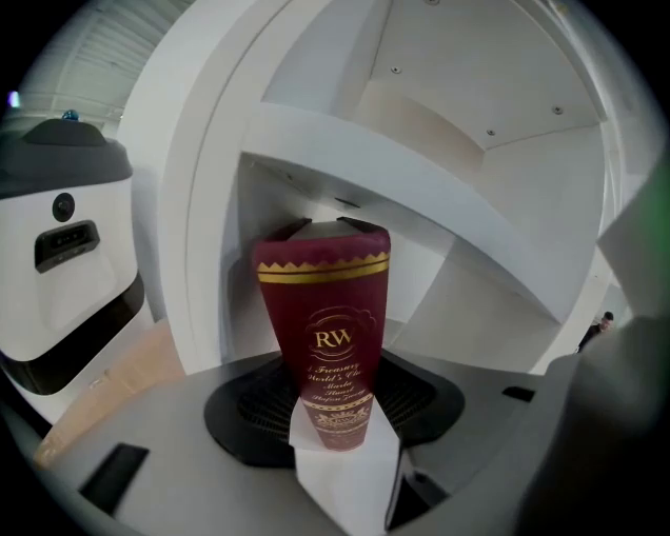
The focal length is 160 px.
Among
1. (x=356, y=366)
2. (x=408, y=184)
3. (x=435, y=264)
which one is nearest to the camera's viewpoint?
(x=408, y=184)

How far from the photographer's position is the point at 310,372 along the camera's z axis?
64mm

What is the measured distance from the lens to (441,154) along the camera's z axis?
21.8 cm

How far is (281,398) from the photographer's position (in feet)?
0.211

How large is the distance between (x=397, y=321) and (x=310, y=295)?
32.1 cm

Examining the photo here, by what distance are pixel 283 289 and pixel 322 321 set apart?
18 mm

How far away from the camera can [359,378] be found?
0.067m

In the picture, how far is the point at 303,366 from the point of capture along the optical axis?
0.063 meters

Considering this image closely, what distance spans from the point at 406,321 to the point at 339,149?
35.0cm

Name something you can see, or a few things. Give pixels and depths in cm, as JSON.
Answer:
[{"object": "dark red book", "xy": [327, 324], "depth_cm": 5.5}]

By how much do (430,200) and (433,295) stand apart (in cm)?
27.6

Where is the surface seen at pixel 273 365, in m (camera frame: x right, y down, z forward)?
(-0.028, 0.044, 0.062)

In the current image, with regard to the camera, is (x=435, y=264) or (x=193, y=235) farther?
(x=435, y=264)

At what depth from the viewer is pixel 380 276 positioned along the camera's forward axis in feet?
0.180

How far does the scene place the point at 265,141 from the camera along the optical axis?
35 millimetres

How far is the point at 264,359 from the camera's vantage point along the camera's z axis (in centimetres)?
6.6

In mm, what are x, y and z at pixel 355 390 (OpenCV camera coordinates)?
(10, 63, 69)

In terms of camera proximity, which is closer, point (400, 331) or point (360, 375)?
point (360, 375)
